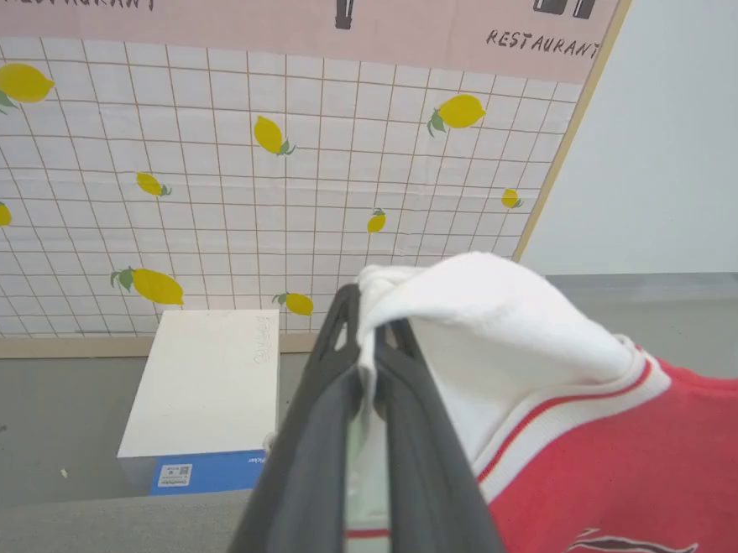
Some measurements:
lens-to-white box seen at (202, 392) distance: 66cm
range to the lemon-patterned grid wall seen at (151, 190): 61cm
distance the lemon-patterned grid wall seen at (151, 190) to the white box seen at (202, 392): 34cm
